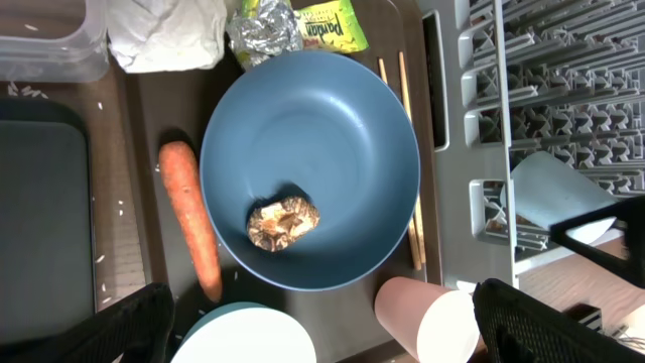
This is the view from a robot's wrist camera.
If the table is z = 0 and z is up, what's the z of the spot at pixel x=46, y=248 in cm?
0.0
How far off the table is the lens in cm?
29.7
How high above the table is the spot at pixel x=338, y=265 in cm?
3.1
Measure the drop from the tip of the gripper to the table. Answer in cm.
21.2
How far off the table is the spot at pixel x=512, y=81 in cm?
1.7
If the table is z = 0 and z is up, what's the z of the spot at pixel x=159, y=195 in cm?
0.0
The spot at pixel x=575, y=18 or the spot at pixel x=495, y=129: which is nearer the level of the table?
spot at pixel x=575, y=18
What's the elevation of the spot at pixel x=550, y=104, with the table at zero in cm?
1.6
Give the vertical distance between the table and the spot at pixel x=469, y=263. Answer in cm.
5.0
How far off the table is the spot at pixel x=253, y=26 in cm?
1.7
